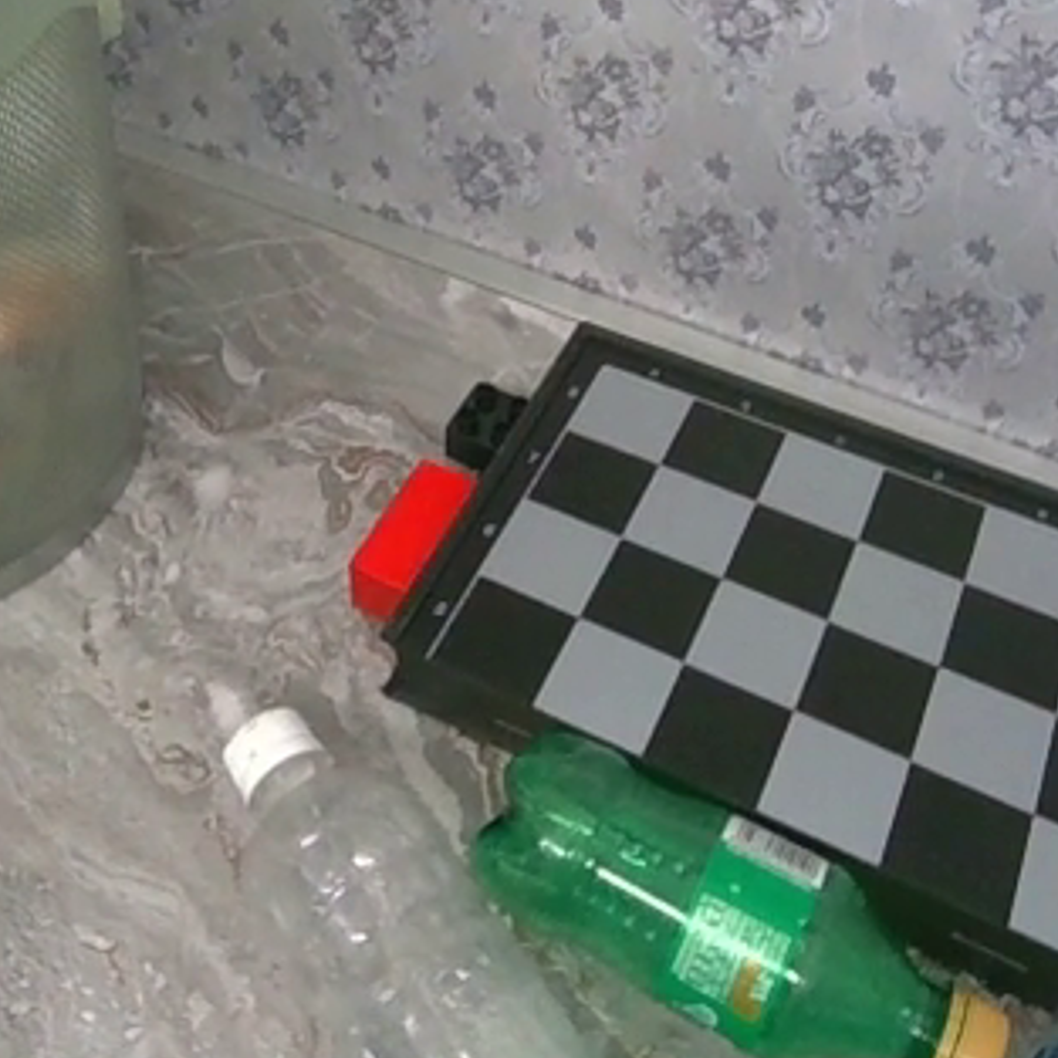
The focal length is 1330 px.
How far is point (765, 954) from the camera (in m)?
0.375
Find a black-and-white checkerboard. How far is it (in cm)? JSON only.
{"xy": [951, 654], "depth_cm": 46.2}
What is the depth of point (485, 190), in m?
0.670
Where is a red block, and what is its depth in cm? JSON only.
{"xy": [417, 535], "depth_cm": 51.0}
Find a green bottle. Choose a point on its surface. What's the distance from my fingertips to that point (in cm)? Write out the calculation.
Where the fingertips would meet: at (428, 846), depth ≈ 9.3 cm
Green bottle: at (748, 921), depth ≈ 37.9 cm
Forward = object depth - fingertip depth = 37.9 - 9.3 = 28.6 cm
Right of the fingertips ≈ 9.6 cm
Down from the fingertips ≈ 13.1 cm
Total distance = sqrt(forward^2 + right^2 + down^2) = sqrt(28.6^2 + 9.6^2 + 13.1^2) = 32.9 cm
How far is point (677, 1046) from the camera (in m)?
0.411
